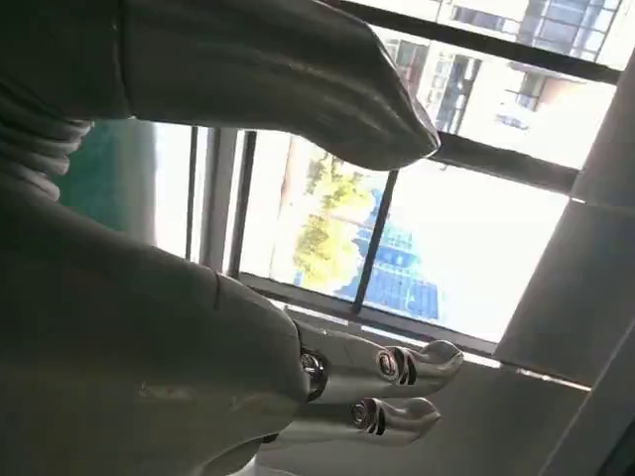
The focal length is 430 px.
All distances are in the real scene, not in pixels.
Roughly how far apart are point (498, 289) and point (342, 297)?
110.9 cm

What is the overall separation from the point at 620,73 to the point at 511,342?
176.8cm

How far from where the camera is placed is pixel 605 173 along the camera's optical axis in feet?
7.591

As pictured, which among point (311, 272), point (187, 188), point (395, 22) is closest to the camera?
point (187, 188)

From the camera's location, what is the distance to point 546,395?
9.450 ft

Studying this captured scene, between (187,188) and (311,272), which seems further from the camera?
(311,272)

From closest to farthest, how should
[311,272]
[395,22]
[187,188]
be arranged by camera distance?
[187,188] → [395,22] → [311,272]

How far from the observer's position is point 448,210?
278.0 centimetres

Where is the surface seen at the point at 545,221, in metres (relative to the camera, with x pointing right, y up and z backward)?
(1.459, 0.105, -2.639)

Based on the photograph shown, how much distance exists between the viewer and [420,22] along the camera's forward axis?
7.862ft

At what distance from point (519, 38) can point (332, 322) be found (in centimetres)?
212.9

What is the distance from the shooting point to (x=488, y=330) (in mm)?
3002

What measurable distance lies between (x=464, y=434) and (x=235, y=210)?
2344mm

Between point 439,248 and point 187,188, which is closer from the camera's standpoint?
point 187,188

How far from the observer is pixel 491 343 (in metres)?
3.007

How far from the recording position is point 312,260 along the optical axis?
3152mm

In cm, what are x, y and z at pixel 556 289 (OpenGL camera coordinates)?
(152.8, -32.7, -262.8)

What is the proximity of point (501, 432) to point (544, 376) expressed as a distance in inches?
22.69

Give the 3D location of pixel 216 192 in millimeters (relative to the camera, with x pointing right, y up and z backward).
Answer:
(-624, 283, -2751)

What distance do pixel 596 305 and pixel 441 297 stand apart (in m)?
0.987

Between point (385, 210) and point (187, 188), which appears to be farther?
point (385, 210)

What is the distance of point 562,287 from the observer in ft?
8.574

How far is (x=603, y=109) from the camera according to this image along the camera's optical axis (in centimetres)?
234.4
